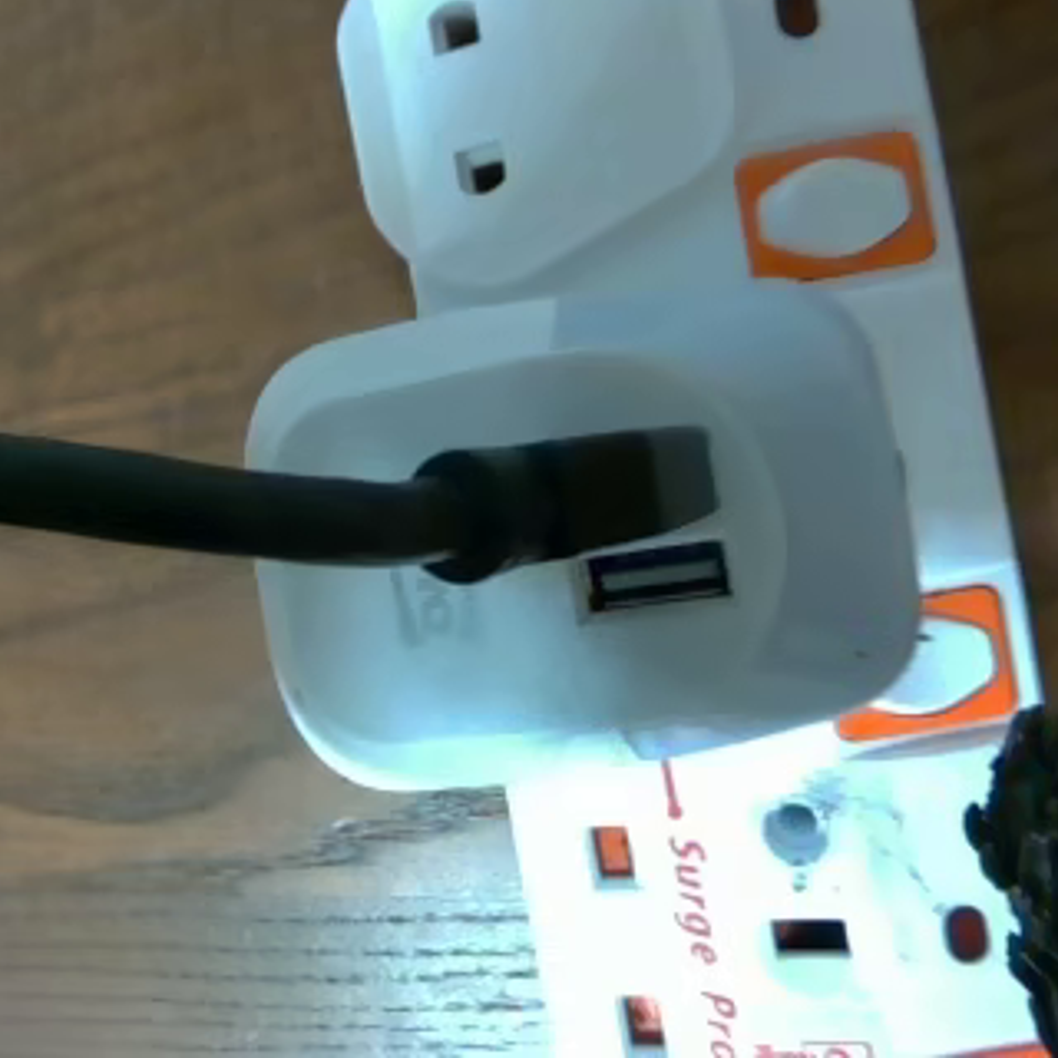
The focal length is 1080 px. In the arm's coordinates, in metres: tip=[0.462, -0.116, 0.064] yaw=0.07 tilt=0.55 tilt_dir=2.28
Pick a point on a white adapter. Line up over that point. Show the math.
White adapter: at (669, 646)
Where the gripper would land: (464, 794)
Gap right in the picture ≈ 0.021 m
Gap up in the picture ≈ 0.018 m
Picture right, in the arm's axes = (cos(yaw), sin(yaw)) = (cos(0.07), sin(0.07)) = (0.998, 0.070)
Picture up, in the arm's axes = (-sin(yaw), cos(yaw)) = (-0.070, 0.998)
Move = gap right * picture right + gap up * picture up = 0.021 * (0.998, 0.070) + 0.018 * (-0.070, 0.998) = (0.020, 0.019) m
Target = tip + move = (0.462, -0.116) + (0.020, 0.019) = (0.482, -0.097) m
Length of the move = sqrt(0.020^2 + 0.019^2) = 0.028 m
Lined up before the move (within 0.02 m)? 0.028 >= 0.02, so no
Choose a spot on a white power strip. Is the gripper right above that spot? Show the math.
White power strip: at (669, 133)
Where the gripper would land: (464, 794)
Gap right in the picture ≈ 0.018 m
Gap up in the picture ≈ 0.074 m
Picture right, in the arm's axes = (cos(yaw), sin(yaw)) = (cos(0.07), sin(0.07)) = (0.998, 0.070)
Picture up, in the arm's axes = (-sin(yaw), cos(yaw)) = (-0.070, 0.998)
Move = gap right * picture right + gap up * picture up = 0.018 * (0.998, 0.070) + 0.074 * (-0.070, 0.998) = (0.013, 0.075) m
Target = tip + move = (0.462, -0.116) + (0.013, 0.075) = (0.475, -0.041) m
Length of the move = sqrt(0.013^2 + 0.075^2) = 0.076 m
Lined up (within 0.02 m)? 0.076 >= 0.02, so no
